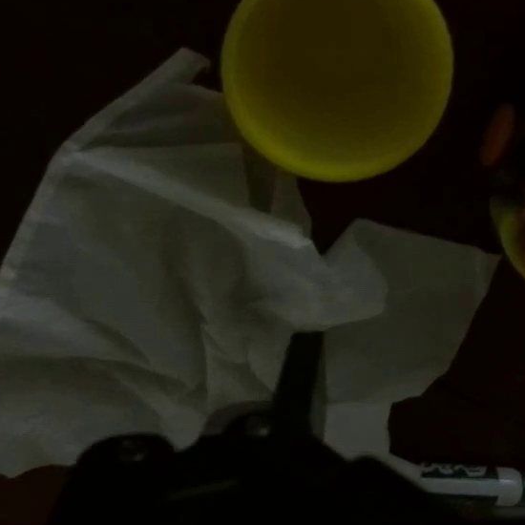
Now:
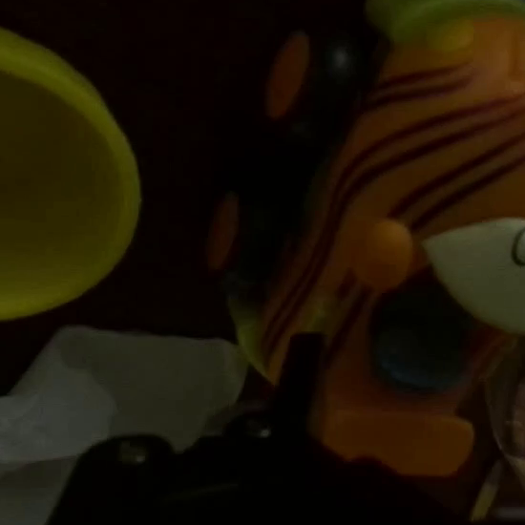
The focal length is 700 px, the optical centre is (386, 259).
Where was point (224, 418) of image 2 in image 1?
[467, 321]
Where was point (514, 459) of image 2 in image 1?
out of view
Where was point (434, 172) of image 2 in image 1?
out of view
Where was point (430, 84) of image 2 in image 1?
out of view
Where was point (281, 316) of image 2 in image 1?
out of view
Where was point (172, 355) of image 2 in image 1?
[433, 254]
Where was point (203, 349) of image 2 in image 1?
[459, 252]
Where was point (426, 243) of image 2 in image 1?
out of view
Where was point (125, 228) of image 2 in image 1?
[437, 109]
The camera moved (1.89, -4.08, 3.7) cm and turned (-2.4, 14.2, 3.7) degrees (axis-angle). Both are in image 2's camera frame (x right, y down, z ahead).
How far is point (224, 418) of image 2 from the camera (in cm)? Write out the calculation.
Match in image 1: (467, 321)
Lens distortion: small
With the camera's turn undone = (467, 321) rotated by (2.4, -14.2, -3.7) degrees = (296, 292)
Disparity in y = 292 − 418 = -126 px
Pixels from centre = 292 − 259 = 33 px
Depth = (focal length × move down − pixels from centre × move ahead) ÷ disparity = (700 × (-4.08) − 33 × 3.7) ÷ (-126) = (-2856 − 122.1) ÷ (-126) = -2978.1 ÷ (-126) = 23.6 cm
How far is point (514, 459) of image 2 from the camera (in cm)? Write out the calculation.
Match in image 1: out of view, so can't triangulate
Depth by eye ≈ 30.0 cm
